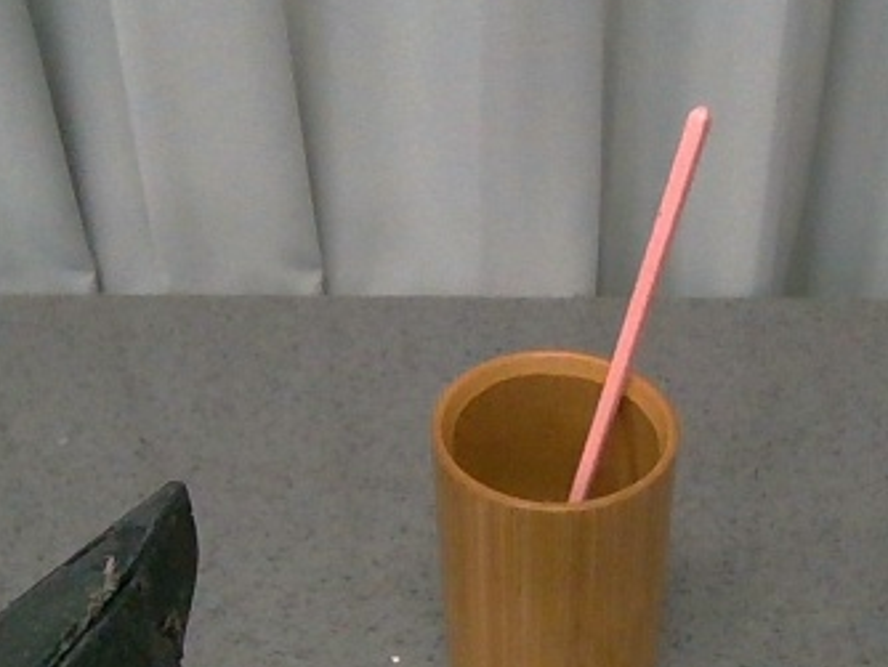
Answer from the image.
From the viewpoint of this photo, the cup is thirty-four centimetres away.
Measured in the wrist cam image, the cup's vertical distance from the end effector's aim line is eighteen centimetres down.
